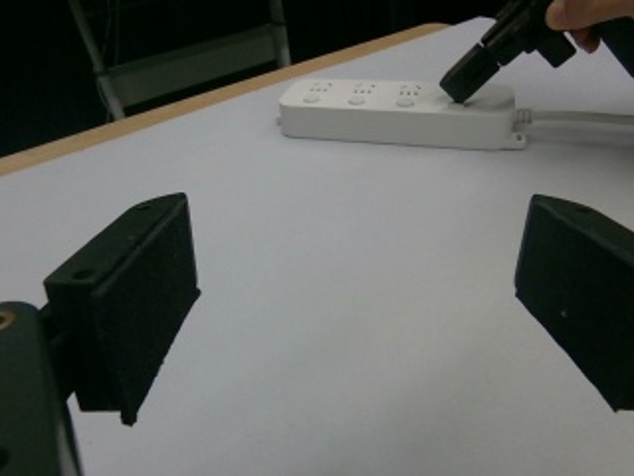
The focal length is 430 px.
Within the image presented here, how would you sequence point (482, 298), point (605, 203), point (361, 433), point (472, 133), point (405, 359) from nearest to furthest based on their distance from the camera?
point (361, 433) < point (405, 359) < point (482, 298) < point (605, 203) < point (472, 133)

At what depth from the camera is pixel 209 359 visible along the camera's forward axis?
0.22m

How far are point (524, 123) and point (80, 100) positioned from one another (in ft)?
6.02

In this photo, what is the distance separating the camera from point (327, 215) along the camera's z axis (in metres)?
0.31

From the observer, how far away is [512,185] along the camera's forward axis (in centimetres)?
31.4

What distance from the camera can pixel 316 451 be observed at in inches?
7.11

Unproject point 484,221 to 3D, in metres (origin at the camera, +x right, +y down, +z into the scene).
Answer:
(0.112, -0.011, 0.285)

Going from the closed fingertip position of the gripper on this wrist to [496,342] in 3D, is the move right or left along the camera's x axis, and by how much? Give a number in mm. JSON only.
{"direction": "right", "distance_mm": 77}

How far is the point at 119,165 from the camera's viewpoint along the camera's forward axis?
0.40m

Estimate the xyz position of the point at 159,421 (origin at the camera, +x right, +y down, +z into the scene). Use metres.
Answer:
(-0.072, 0.084, 0.199)

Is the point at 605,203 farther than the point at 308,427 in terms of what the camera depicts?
Yes

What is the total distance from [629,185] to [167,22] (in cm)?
193.8

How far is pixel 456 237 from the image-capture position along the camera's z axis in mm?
276

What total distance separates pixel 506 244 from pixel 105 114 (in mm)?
1882

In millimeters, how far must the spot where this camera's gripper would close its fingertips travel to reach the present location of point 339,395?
113

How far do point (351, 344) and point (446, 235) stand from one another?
10.5 cm

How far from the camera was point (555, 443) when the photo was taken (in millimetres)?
172

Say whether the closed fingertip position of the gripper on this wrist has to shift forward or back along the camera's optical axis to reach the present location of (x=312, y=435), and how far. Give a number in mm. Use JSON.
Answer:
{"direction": "forward", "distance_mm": 75}

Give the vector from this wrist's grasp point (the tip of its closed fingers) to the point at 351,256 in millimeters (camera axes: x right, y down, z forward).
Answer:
(10, 10, 161)

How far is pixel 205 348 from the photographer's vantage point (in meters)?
0.23

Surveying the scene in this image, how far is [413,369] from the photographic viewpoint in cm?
20.5

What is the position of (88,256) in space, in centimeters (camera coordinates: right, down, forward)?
(-4.0, 0.3, 7.6)

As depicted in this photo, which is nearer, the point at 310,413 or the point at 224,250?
the point at 310,413

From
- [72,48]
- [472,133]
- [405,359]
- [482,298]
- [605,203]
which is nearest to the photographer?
[405,359]

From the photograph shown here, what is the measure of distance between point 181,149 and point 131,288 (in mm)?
365

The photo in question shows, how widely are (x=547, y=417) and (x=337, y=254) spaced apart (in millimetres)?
144
